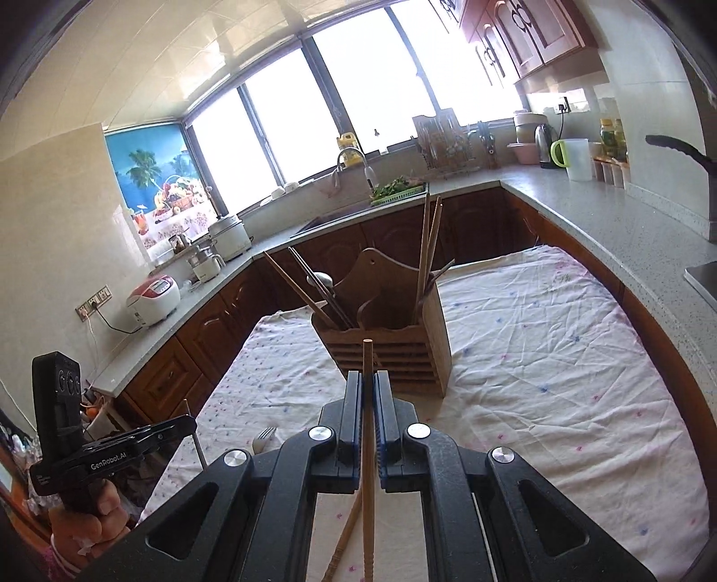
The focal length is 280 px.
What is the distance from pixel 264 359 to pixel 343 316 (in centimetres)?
29.9

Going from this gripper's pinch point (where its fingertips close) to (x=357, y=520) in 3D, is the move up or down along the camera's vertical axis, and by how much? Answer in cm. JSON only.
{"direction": "down", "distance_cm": 18.5}

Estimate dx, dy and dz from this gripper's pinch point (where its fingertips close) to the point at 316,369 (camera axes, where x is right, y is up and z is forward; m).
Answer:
(-0.085, -0.074, 0.346)

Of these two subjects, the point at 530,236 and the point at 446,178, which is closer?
the point at 530,236

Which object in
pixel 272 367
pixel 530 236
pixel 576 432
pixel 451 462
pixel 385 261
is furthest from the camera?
pixel 530 236

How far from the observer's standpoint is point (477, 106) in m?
1.40

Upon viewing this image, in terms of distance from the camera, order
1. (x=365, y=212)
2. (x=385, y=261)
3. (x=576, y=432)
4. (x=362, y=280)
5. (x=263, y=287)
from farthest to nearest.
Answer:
(x=263, y=287)
(x=365, y=212)
(x=362, y=280)
(x=385, y=261)
(x=576, y=432)

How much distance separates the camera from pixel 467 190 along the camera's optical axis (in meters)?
1.11

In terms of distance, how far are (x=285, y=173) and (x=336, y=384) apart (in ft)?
6.75

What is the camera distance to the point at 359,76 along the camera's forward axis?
4.778 ft

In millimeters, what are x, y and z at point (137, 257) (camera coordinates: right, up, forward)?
(-1438, 315, 1290)

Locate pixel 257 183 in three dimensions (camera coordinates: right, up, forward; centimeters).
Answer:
(-90.5, 105.0, 204.9)

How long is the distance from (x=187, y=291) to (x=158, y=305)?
41.1 cm

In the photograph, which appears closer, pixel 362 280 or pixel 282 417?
pixel 362 280

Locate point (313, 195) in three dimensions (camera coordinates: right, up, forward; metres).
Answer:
(-0.362, 0.794, 1.837)

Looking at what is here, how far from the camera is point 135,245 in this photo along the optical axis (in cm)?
127.9

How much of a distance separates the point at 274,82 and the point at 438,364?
7.728 ft

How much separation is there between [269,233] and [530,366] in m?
2.13

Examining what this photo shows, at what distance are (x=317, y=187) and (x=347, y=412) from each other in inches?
76.30

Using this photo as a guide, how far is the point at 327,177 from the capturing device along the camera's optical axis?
172.3 cm

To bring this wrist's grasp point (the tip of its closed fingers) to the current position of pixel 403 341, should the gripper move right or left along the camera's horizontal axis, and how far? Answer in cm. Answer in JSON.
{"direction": "right", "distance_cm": 4.1}

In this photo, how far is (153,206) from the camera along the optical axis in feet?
4.99

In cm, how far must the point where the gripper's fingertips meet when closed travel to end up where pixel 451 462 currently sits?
7.2

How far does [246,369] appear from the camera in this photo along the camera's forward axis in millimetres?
564

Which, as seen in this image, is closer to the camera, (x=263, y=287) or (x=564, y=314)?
(x=564, y=314)

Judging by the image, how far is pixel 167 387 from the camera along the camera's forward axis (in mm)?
911

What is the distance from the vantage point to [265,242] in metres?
1.80
